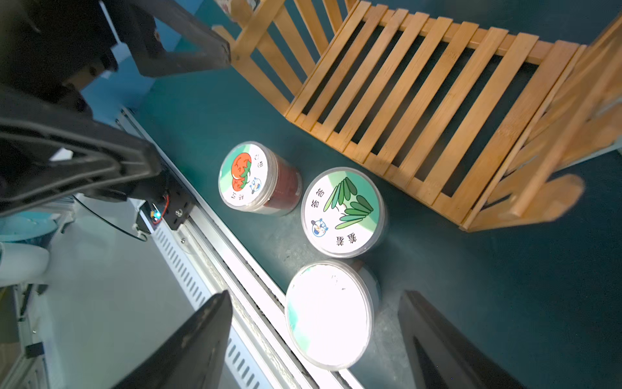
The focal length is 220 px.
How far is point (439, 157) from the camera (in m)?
0.266
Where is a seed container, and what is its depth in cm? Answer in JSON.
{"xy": [328, 324], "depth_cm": 19.2}
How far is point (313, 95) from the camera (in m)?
0.354
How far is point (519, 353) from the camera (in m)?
0.204
